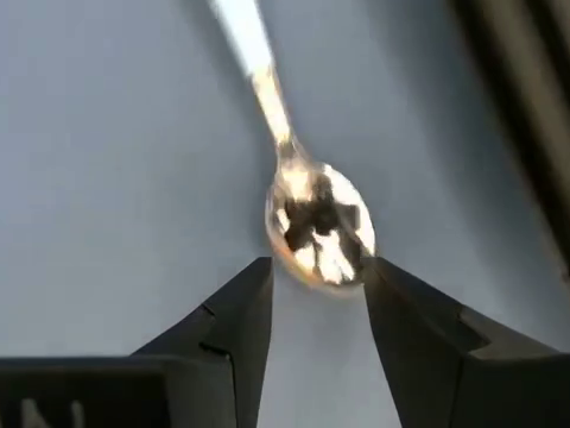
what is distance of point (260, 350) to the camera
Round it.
It's about 8 centimeters away.

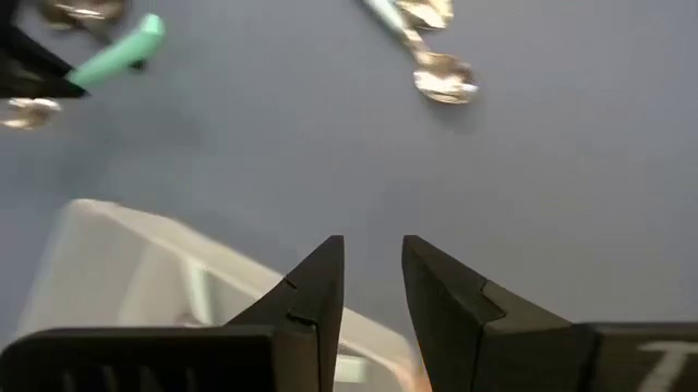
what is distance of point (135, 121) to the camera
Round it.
It's about 32 centimeters away.

